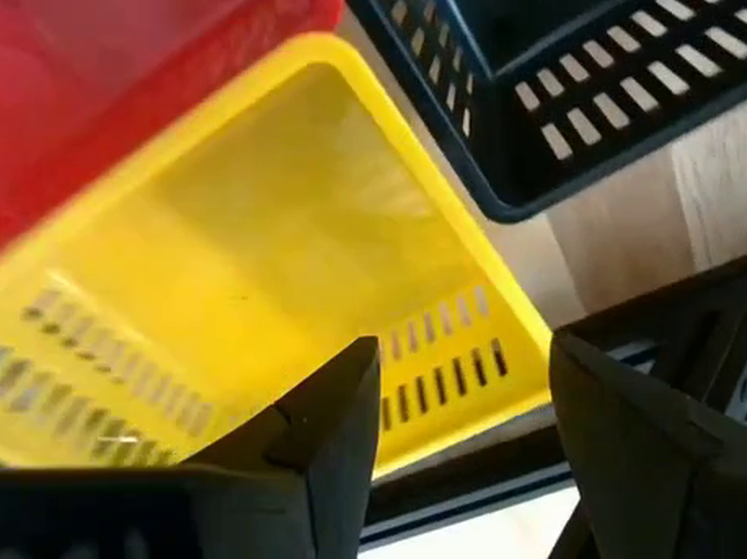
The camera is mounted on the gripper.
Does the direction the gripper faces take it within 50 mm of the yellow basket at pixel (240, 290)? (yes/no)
no

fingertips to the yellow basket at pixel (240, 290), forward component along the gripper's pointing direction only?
3.1 in

